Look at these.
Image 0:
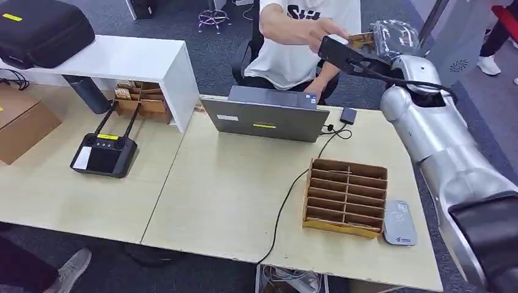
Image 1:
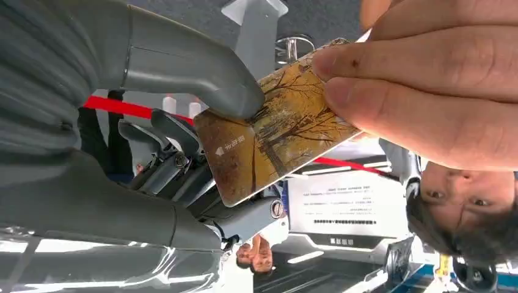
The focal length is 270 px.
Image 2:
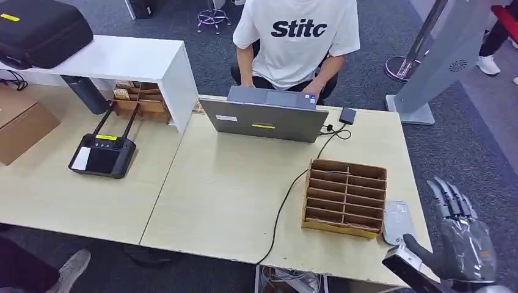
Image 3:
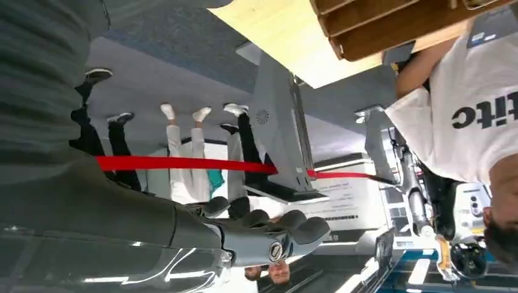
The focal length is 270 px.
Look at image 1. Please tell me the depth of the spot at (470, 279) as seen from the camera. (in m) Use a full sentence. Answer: Looking through the camera, the spot at (470, 279) is about 1.47 m away.
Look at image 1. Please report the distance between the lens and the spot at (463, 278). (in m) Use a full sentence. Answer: Seen from the camera, the spot at (463, 278) lies at a depth of 1.49 m.
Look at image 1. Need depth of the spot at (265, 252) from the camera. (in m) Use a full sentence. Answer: The distance from the camera to the spot at (265, 252) is 2.18 m.
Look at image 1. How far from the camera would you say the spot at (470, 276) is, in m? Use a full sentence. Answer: The spot at (470, 276) has a depth from the camera of 1.47 m.
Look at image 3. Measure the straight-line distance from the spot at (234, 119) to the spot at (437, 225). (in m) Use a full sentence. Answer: The Euclidean distance from the spot at (234, 119) to the spot at (437, 225) measures 2.17 m.
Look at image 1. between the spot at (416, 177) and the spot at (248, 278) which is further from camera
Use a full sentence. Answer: Checking the spot at (416, 177) against the spot at (248, 278), the farther from the camera turns out to be the spot at (248, 278).
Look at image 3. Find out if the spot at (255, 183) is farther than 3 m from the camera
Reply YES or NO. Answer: NO
